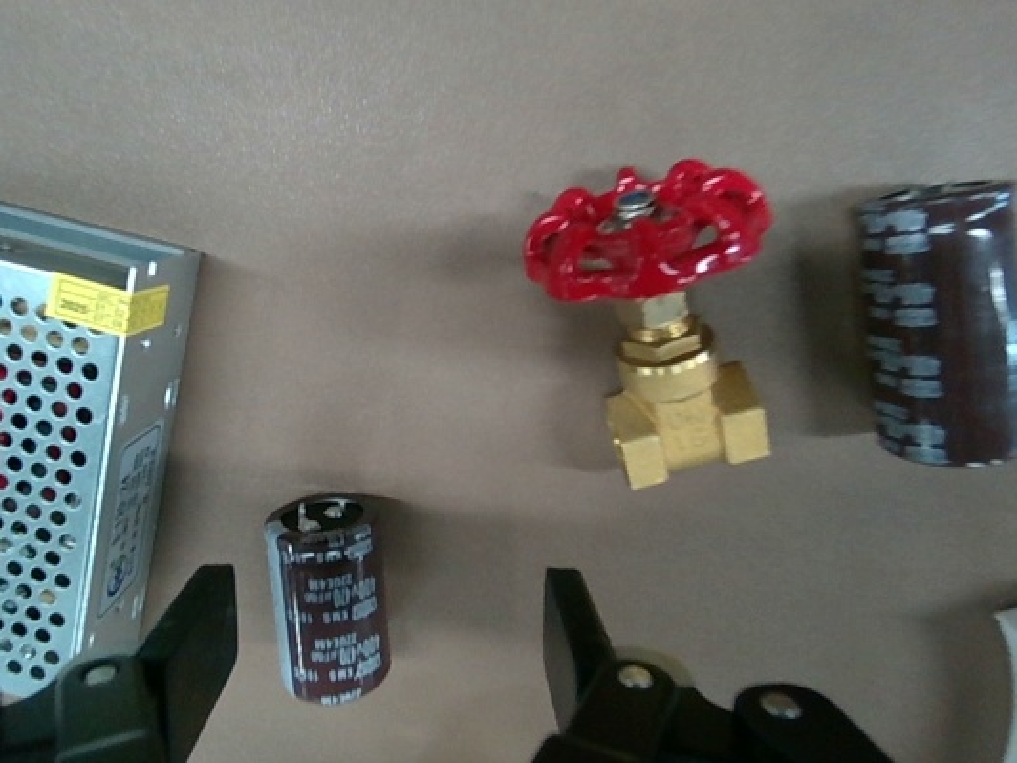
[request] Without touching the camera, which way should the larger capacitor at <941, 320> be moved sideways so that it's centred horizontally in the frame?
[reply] left
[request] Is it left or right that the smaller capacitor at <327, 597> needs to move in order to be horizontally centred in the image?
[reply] right
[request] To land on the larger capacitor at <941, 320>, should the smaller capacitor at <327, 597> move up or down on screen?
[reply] up
